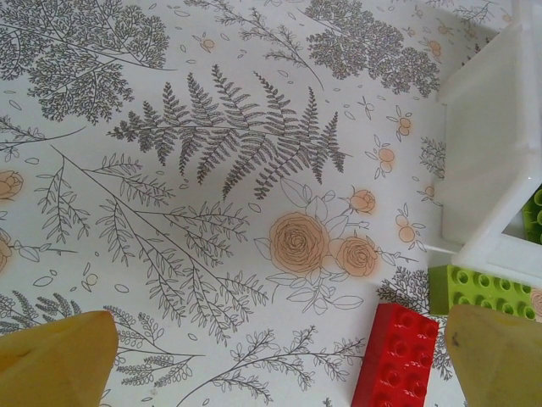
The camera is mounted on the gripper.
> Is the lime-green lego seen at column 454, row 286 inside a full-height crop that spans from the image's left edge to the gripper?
No.
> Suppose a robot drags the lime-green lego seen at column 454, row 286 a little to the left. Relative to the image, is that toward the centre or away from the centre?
Toward the centre.
